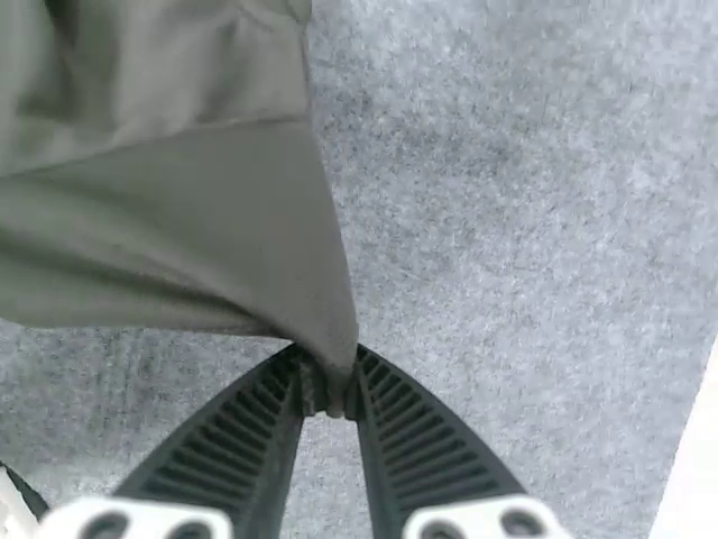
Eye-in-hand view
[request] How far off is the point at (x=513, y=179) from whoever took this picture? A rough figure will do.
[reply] 0.30 meters.
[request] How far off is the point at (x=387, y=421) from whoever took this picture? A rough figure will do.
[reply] 0.10 meters.
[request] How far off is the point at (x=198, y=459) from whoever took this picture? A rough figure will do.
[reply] 0.09 meters.
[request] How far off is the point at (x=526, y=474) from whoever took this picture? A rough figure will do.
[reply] 0.36 meters.
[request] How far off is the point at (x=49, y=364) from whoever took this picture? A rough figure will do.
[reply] 0.25 meters.
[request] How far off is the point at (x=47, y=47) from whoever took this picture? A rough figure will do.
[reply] 0.20 meters.
